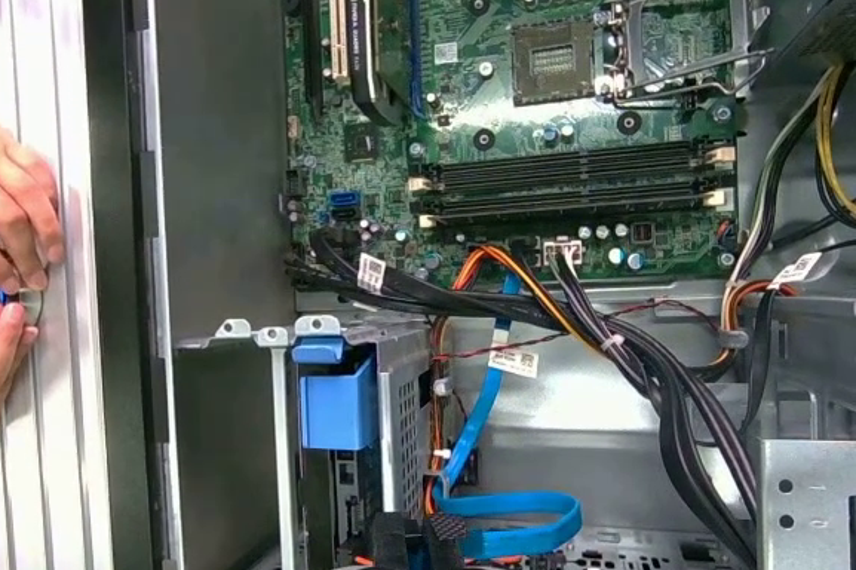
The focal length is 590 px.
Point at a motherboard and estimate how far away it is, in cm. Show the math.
Position in the image: (465, 113)
Edges: (288, 117), (741, 117)
Size in pixels = 741 - 288 = 453 px
Physical size ≈ 24.7 cm
Distance = focal length * physical size / size in pixels = 590 * 24.7 / 453 = 32.2 cm
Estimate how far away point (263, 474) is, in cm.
32.4
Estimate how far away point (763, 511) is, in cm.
16.6
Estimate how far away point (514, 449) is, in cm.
34.8
